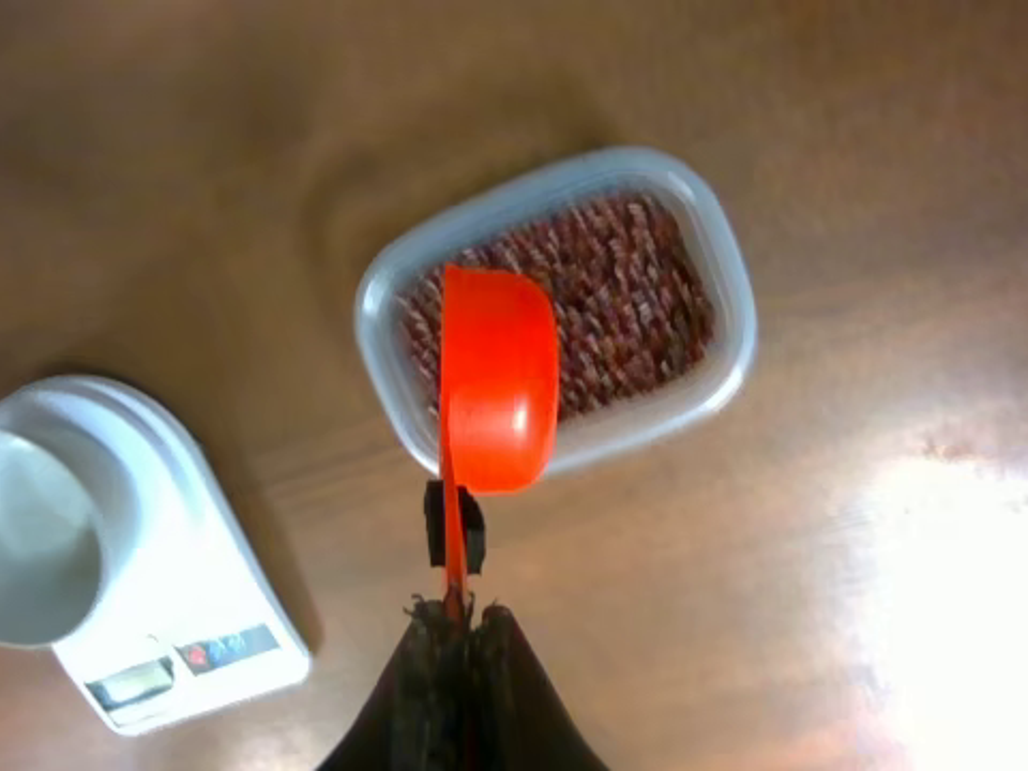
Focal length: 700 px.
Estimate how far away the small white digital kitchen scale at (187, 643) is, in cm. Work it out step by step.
Actual size ≈ 22.5 cm
Edges: (37, 383), (212, 710)
Size in the image = √((212 - 37)² + (710 - 383)²) = 371 px
Depth = focal length · actual size / size in the image = 700 · 22.5 / 371 = 42.5 cm
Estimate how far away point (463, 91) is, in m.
0.349
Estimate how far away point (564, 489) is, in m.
0.383
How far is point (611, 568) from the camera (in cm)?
38.8
